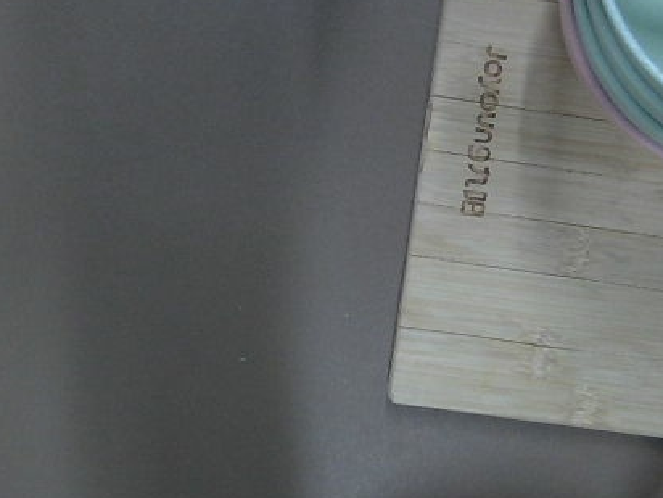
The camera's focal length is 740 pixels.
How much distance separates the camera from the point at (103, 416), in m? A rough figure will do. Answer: Depth: 0.34 m.
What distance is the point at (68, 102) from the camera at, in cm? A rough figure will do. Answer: Around 33 cm.
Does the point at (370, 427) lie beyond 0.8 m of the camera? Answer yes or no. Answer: no
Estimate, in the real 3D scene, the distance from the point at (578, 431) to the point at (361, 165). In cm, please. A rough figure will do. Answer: It comes to 16 cm.
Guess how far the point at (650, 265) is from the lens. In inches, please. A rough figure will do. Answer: About 12 in from the camera.
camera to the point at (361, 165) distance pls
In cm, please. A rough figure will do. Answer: About 33 cm from the camera.
